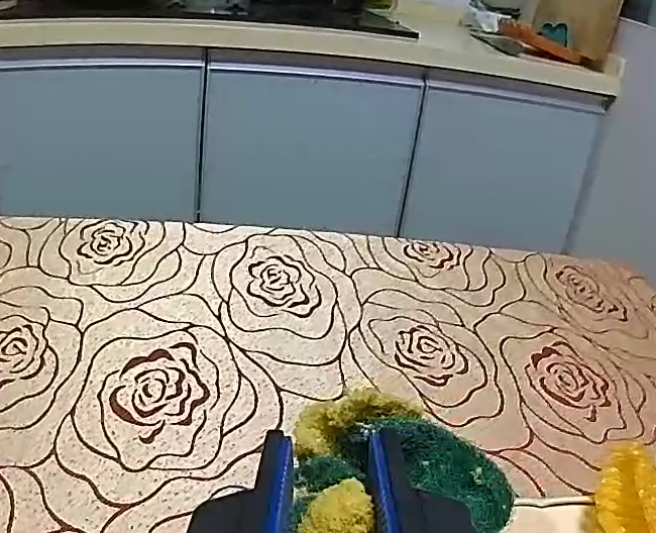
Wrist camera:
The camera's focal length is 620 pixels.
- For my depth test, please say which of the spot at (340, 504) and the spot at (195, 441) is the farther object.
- the spot at (195, 441)
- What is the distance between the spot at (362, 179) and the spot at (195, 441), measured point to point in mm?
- 819 mm
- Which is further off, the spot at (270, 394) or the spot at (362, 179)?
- the spot at (362, 179)
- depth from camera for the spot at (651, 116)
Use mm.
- 971 mm
